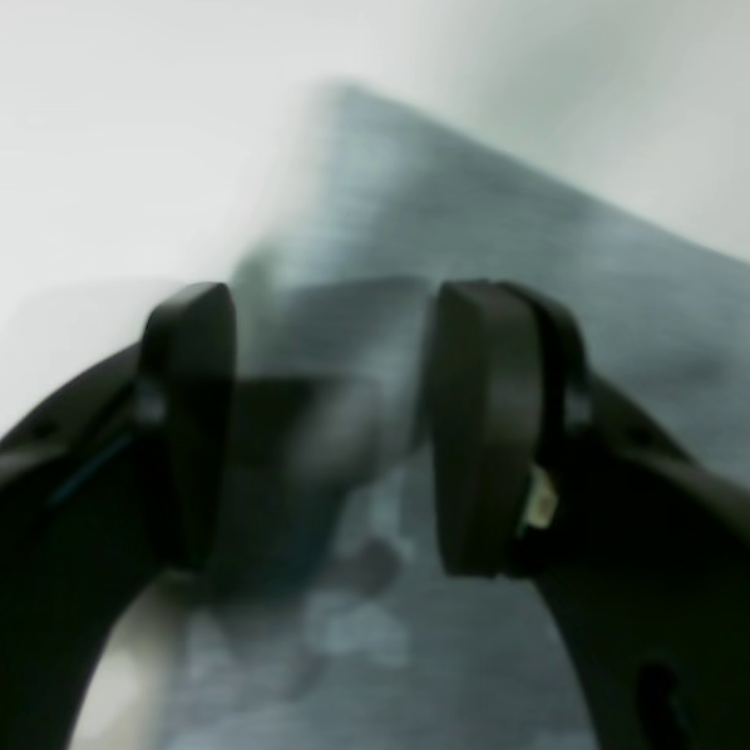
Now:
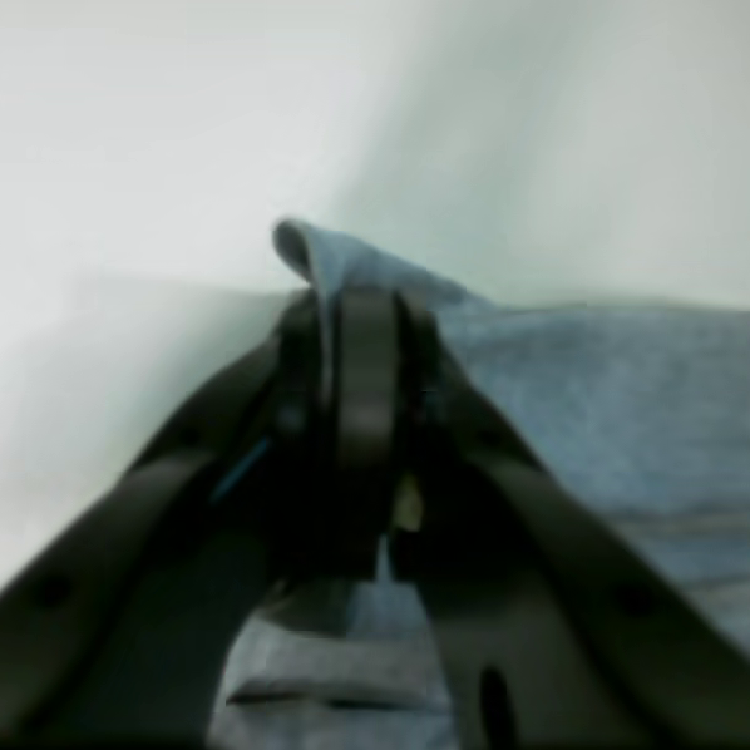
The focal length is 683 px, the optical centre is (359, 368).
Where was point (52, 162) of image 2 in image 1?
[78, 198]
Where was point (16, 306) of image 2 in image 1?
[0, 380]
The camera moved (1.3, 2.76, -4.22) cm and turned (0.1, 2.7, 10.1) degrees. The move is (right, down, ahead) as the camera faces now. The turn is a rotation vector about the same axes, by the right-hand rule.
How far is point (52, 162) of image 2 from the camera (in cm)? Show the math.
Match in image 1: (78, 198)
Lens distortion: small
Corrected for the turn = (78, 198) rotated by (-0.1, -2.7, -10.1) degrees = (14, 251)
Disparity in y = 251 - 162 = 89 px
Pixels from centre = 251 - 368 = -117 px
Depth = (focal length * move down - pixels from centre * move ahead) / disparity = (683 * 2.76 - (-117) * (-4.22)) / 89 = (1885.08 - 493.74) / 89 = 1391.34 / 89 = 15.6 cm
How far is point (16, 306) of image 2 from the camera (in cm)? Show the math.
Match in image 1: (0, 380)
Lens distortion: small
Corrected for the turn = (0, 380) rotated by (-0.1, -2.7, -10.1) degrees = (-34, 449)
Disparity in y = 449 - 306 = 143 px
Pixels from centre = 449 - 368 = 81 px
Depth = (focal length * move down - pixels from centre * move ahead) / disparity = (683 * 2.76 - 81 * (-4.22)) / 143 = (1885.08 - (-341.82)) / 143 = 2226.9 / 143 = 15.6 cm
